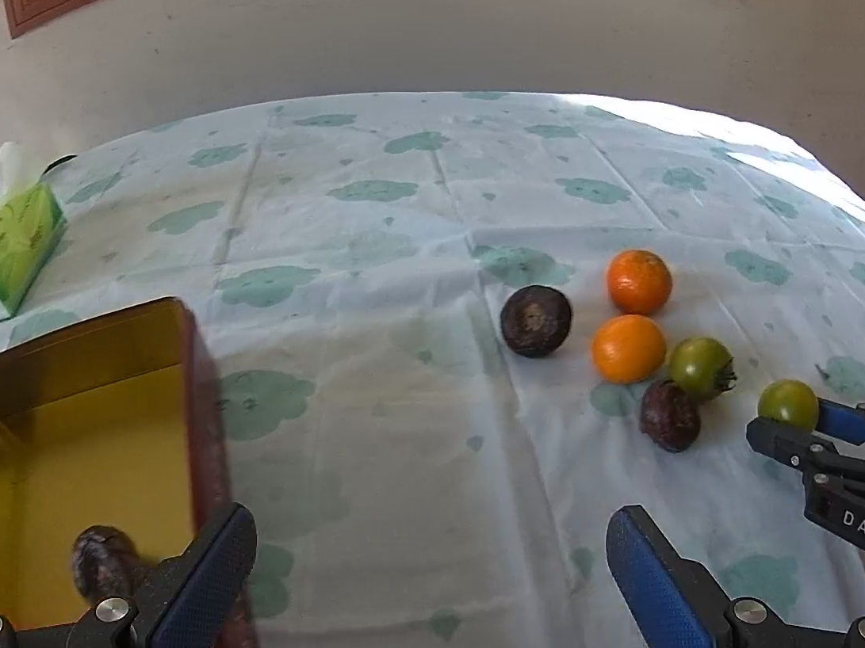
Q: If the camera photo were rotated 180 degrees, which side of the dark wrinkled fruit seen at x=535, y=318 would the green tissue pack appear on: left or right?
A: Right
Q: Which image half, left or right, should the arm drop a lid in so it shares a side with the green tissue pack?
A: Left
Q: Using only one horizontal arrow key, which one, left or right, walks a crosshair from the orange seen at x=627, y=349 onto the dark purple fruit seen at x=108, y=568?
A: Left
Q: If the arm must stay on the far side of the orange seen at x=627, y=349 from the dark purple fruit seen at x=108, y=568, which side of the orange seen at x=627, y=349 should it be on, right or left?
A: Right
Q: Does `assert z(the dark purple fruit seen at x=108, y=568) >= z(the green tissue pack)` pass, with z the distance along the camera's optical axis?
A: No
